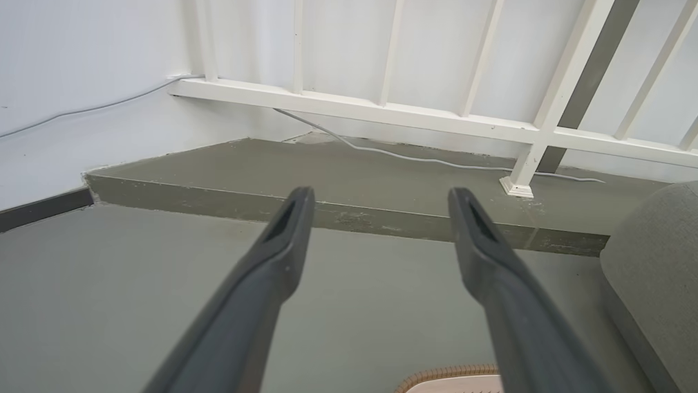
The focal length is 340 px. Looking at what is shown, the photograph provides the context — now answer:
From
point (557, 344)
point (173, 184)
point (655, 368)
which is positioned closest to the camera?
point (557, 344)

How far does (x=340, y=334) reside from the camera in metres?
0.595

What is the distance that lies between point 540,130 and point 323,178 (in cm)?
52.7

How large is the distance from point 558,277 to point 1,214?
116.6cm

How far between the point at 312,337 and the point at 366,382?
4.47 inches

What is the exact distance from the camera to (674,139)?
36.10 inches

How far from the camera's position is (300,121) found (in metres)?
0.961

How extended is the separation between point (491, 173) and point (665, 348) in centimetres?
55.2

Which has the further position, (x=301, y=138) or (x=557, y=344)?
(x=301, y=138)

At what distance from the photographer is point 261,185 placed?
0.782m

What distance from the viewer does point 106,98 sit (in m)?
0.679

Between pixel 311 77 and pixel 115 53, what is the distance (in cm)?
47.2

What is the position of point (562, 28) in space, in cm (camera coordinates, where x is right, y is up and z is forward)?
(57.6, 45.5, 85.0)

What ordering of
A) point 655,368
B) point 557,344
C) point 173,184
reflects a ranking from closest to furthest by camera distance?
point 557,344 → point 655,368 → point 173,184

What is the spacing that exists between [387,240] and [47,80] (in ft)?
2.371

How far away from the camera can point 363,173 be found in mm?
867

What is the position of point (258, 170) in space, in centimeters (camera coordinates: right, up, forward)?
(-21.8, 6.4, 82.8)

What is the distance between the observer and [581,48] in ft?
2.128

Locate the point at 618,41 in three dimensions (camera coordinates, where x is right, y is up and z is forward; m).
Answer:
(0.696, 0.401, 0.799)

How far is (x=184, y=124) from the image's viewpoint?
2.681 feet

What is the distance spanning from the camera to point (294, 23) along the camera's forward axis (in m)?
0.659

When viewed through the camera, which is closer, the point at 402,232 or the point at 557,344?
the point at 557,344

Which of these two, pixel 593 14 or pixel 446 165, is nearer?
pixel 593 14
